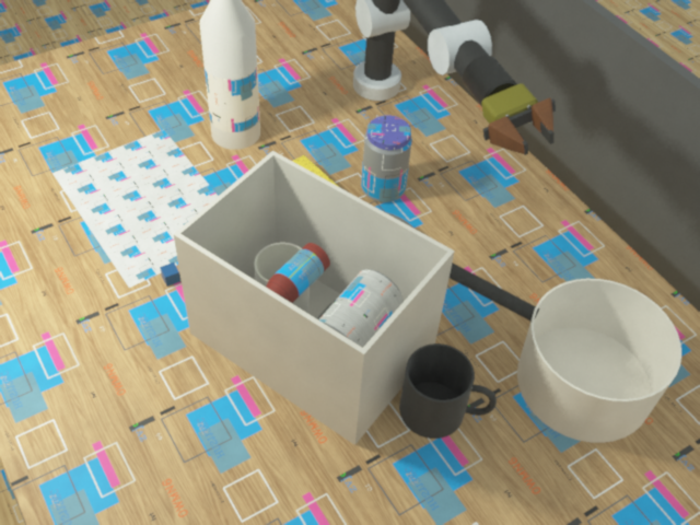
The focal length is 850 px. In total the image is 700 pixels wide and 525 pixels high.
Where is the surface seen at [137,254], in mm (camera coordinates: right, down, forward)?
(-337, -13, 1348)

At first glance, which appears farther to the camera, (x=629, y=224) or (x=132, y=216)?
(x=629, y=224)

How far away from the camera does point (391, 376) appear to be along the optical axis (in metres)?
1.13

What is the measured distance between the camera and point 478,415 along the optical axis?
45.67 inches

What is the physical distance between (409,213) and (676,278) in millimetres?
494

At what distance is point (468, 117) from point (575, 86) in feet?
0.66

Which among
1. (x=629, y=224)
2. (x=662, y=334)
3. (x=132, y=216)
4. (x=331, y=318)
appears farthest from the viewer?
(x=629, y=224)

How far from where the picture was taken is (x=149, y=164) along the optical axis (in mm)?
1479

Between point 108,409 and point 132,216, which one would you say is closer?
point 108,409

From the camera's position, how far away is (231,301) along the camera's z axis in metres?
1.10

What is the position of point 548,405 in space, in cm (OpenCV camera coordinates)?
(26.9, 19.3, 115.1)

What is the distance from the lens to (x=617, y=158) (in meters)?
1.51

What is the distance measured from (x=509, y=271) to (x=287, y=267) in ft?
1.32

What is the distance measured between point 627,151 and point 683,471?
58.6 cm

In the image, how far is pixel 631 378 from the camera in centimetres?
123.3

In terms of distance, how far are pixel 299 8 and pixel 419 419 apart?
40.24 inches

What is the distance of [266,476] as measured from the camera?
111.5cm

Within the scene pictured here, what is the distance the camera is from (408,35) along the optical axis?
196.0 centimetres

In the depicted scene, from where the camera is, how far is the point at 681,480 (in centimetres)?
113.7

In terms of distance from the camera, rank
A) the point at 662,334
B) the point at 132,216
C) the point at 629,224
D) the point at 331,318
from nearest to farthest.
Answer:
the point at 331,318, the point at 662,334, the point at 132,216, the point at 629,224

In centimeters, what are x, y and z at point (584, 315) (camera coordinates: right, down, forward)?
(34.9, 7.9, 126.5)

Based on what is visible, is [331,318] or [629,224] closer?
[331,318]

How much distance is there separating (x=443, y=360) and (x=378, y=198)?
367mm
